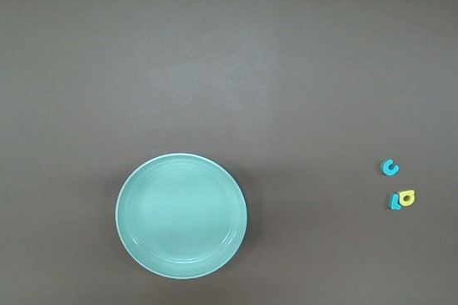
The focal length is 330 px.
need width of the pale mint-green plate at (181, 213)
Use a full sentence. -> The pale mint-green plate at (181, 213) has a width of 19.8 centimeters.
How far back from the lens is the pale mint-green plate at (181, 213)? Use a full sentence. -> Measured from the camera, the pale mint-green plate at (181, 213) is 50.9 centimeters away.
